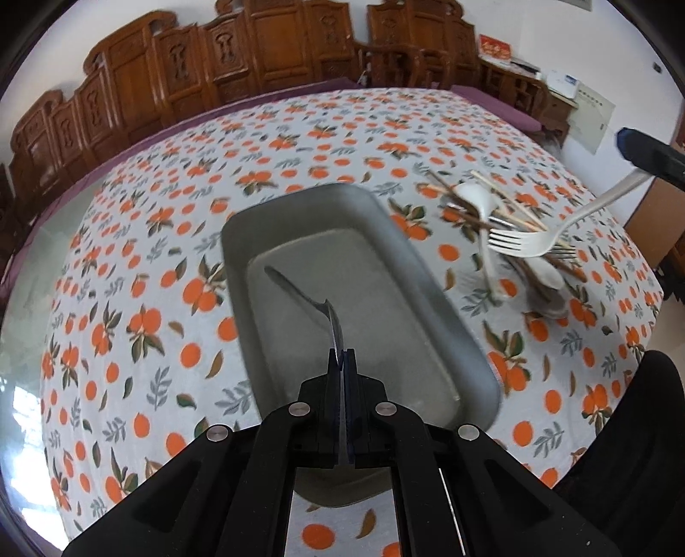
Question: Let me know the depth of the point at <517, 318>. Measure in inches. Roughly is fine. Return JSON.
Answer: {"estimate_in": 8}

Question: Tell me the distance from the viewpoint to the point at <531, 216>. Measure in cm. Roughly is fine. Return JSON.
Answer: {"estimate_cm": 27}

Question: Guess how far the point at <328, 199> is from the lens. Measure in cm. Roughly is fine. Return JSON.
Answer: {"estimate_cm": 22}

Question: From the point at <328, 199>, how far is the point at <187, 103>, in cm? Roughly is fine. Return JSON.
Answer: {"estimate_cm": 119}

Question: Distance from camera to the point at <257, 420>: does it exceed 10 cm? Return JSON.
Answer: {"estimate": true}

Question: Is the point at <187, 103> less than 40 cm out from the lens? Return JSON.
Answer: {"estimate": false}

